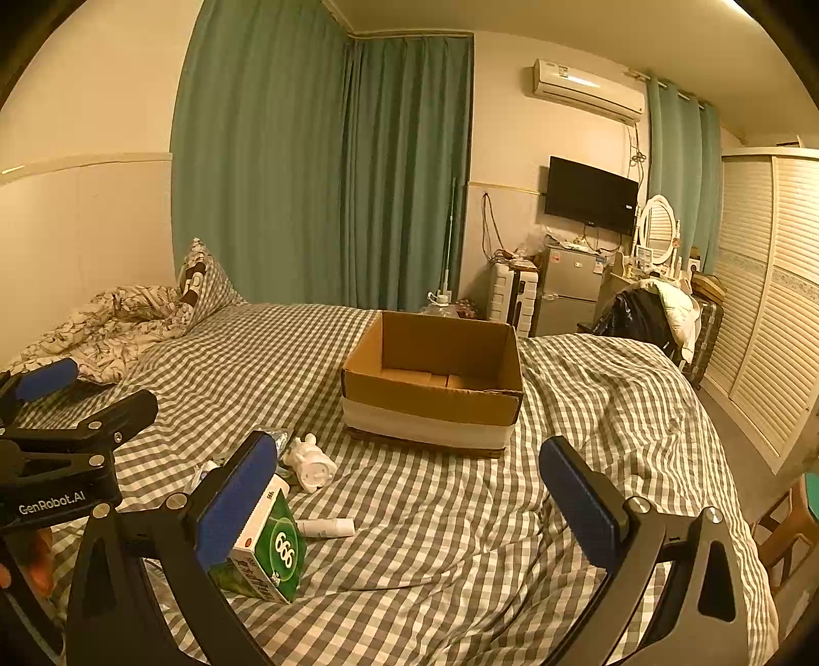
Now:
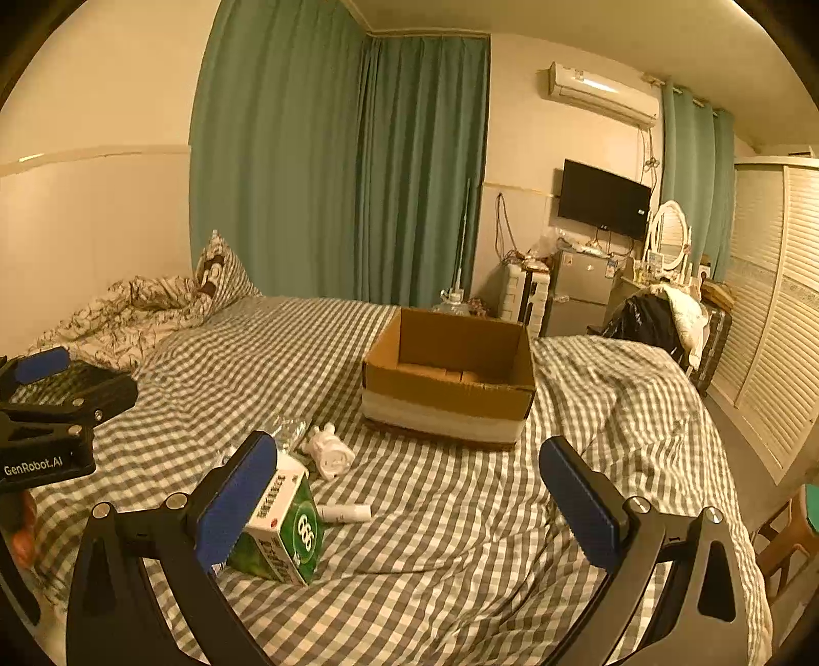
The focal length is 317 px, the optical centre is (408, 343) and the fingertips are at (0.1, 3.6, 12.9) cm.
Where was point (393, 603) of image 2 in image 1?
[379, 621]
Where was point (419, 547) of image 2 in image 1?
[405, 562]
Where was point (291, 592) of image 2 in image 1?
[273, 611]
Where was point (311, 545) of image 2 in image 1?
[292, 562]
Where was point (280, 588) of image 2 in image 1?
[262, 607]
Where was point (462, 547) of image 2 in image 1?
[450, 560]
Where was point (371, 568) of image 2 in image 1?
[355, 585]
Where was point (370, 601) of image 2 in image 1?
[354, 620]
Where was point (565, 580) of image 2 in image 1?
[559, 593]
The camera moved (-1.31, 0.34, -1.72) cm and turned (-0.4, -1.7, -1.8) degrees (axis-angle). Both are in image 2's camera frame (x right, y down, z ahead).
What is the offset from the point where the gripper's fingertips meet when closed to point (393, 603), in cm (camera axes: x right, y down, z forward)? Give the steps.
In image 1: (379, 621)
Lens distortion: too large to triangulate
Depth ≈ 20.2 cm
Right of the camera ≈ -1.2 cm
Down from the camera ≈ 22.1 cm
From the fingertips = (right, down, depth) - fingertips = (-1.2, 22.1, 20.2) - (0.1, 3.6, 12.9) = (-1.3, 18.5, 7.3) cm
Between the fingers? no
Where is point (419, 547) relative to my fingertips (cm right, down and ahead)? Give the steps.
In image 1: (405, 562)
Lens distortion: too large to triangulate
Depth ≈ 26.7 cm
Right of the camera ≈ 1.2 cm
Down from the camera ≈ 20.2 cm
From the fingertips = (right, down, depth) - fingertips = (1.2, 20.2, 26.7) - (0.1, 3.6, 12.9) = (1.1, 16.6, 13.8) cm
Between the fingers? no
